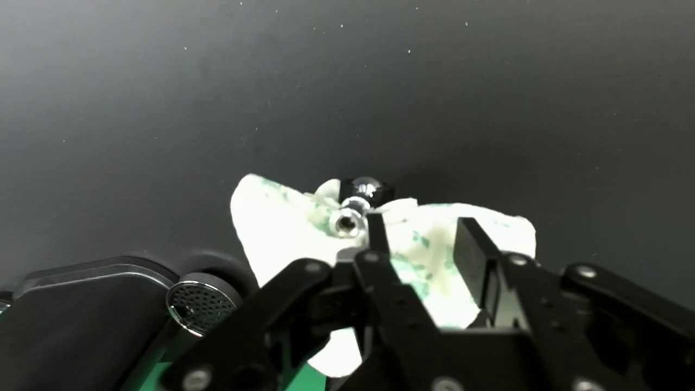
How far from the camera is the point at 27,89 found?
0.385 meters

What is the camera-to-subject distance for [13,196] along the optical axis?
460mm

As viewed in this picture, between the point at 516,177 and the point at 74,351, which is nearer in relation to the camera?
the point at 516,177

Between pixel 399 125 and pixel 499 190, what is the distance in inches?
4.32

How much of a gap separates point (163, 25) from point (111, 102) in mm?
100

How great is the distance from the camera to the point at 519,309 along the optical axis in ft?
0.318

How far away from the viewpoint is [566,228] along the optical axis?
37.1 centimetres

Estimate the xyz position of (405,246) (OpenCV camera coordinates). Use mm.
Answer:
(25, 22, 177)

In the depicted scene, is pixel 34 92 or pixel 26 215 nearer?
pixel 34 92

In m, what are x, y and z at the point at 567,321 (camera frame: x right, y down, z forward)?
(0.050, 0.028, 0.091)

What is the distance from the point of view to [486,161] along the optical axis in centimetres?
35.0

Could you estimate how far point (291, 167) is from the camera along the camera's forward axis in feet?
1.254

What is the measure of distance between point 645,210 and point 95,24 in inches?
19.87

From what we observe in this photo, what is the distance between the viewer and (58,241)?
0.486 metres

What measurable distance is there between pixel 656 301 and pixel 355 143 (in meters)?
0.276

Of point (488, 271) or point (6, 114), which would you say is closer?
point (488, 271)

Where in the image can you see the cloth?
(285,233)

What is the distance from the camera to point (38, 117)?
1.311 feet
